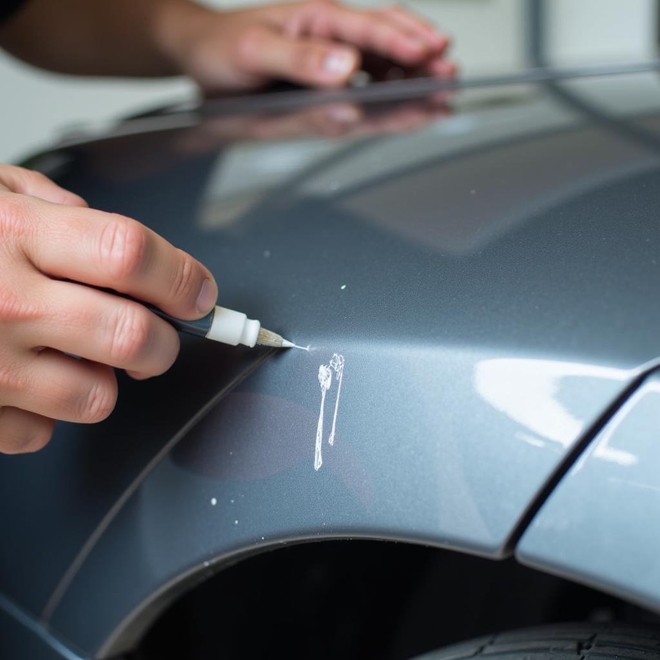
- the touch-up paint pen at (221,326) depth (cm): 34.1
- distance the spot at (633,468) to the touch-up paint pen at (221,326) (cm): 12.5
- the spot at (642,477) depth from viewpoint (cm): 27.8
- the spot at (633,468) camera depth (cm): 27.9
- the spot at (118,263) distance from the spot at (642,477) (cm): 14.8
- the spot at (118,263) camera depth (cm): 32.1
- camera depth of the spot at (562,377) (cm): 29.0
